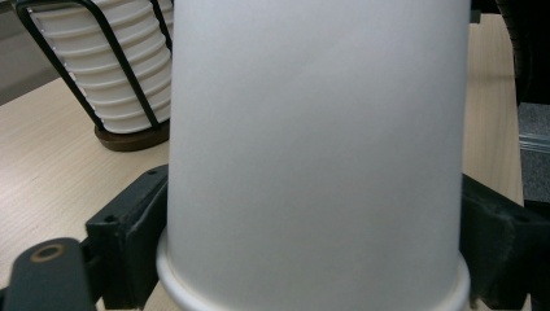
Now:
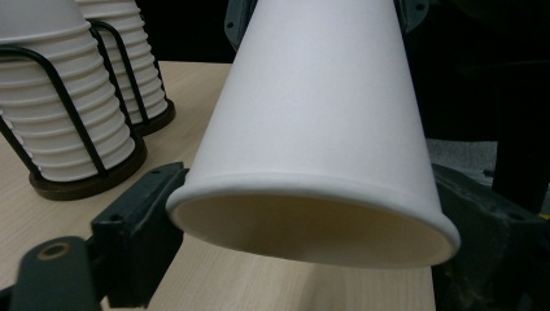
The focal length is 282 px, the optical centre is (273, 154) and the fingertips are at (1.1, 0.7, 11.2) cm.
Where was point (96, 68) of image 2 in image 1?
[145, 15]
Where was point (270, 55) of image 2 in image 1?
out of view
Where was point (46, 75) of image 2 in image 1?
[96, 23]
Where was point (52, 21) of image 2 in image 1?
out of view
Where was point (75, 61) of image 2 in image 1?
[124, 7]
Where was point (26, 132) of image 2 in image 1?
[86, 84]
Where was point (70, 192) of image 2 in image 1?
[127, 143]
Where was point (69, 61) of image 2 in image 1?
[118, 7]
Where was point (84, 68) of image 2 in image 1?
[133, 14]
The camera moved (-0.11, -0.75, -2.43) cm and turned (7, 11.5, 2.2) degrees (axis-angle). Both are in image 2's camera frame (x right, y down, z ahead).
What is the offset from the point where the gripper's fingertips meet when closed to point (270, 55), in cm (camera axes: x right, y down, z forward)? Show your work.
In image 1: out of view, so can't triangulate
Depth ≈ 7.4 cm
Right of the camera = (x - centre x) · depth / focal length = (270 - 273) · 7.4 / 282 = -0.1 cm
Down from the camera = (y - centre y) · depth / focal length = (55 - 154) · 7.4 / 282 = -2.6 cm
Offset = (right, down, depth) - fingertips = (-0.1, -2.6, 7.4) - (1.1, 0.7, 11.2) = (-1.2, -3.3, -3.8) cm
If I closed now, would that point be between the fingertips? no
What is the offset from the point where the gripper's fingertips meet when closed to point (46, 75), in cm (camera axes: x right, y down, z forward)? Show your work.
In image 1: (96, 23)
Lens distortion: small
With the camera's turn undone = (96, 23) rotated by (-7, -11.5, -2.2) degrees = (12, 54)
Disparity in x = 12 - 46 = -34 px
Pixels from centre = 12 - 273 = -261 px
Depth = (focal length · move right - pixels from centre · move ahead) / disparity = (282 · (-0.11) - (-261) · (-2.43)) / (-34) = (-31.02 - 634.23) / (-34) = -665.25 / (-34) = 19.6 cm
Right of the camera ≈ -16.0 cm
Down from the camera ≈ -5.6 cm
Offset = (right, down, depth) - fingertips = (-16.0, -5.6, 19.6) - (1.1, 0.7, 11.2) = (-17.1, -6.3, 8.4) cm
If I closed now, would that point be between the fingertips? no
